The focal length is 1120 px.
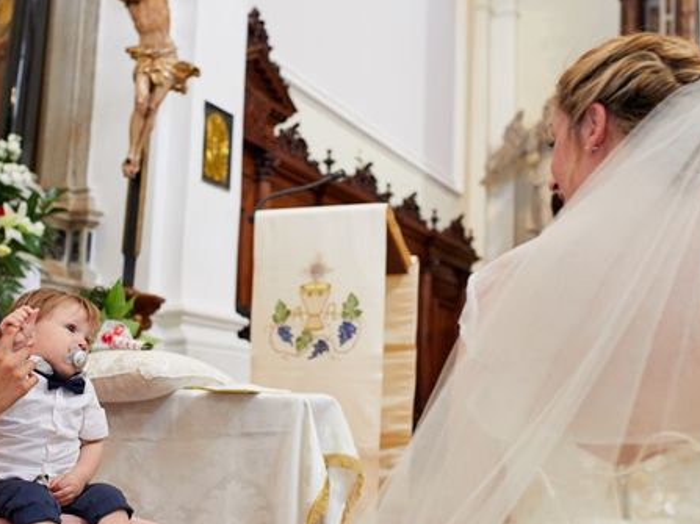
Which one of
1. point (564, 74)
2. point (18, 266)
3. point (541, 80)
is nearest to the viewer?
point (564, 74)

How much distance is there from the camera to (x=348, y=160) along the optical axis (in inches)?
398

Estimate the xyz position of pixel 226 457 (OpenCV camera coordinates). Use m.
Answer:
(-0.36, 0.57, 3.24)

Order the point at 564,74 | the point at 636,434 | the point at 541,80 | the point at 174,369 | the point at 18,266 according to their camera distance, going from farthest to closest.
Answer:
1. the point at 541,80
2. the point at 18,266
3. the point at 174,369
4. the point at 564,74
5. the point at 636,434

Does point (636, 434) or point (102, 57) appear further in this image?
point (102, 57)

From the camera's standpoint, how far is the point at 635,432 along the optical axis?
1610mm

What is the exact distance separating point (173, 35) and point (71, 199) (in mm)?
1121

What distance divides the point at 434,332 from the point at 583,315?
9761 millimetres

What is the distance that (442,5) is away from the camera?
12452 millimetres

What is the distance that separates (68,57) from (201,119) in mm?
852

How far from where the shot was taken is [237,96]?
687cm

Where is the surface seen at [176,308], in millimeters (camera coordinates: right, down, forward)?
(-956, 258, 6128)

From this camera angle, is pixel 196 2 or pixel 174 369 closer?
pixel 174 369

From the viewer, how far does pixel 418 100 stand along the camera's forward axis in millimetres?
11775

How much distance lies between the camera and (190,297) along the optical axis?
6.26 m

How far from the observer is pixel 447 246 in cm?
1155

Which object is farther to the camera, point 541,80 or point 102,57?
point 541,80

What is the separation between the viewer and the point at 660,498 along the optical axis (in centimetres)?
155

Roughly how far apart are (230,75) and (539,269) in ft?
17.4

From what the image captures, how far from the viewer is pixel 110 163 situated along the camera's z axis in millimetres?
6295

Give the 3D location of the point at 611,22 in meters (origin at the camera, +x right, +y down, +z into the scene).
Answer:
(2.93, -2.69, 12.81)

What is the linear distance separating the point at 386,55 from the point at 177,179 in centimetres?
511

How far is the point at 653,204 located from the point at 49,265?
15.0 feet
